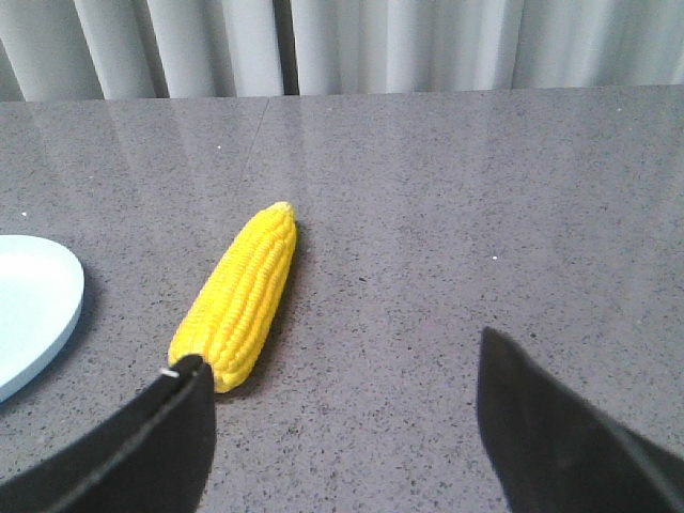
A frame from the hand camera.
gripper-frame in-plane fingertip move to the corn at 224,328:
0.07m to the left / 0.08m down
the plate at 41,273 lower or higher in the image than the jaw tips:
higher
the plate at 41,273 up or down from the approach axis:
down
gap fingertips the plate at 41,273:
0.38m
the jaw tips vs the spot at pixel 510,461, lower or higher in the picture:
higher
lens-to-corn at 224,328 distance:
0.30m
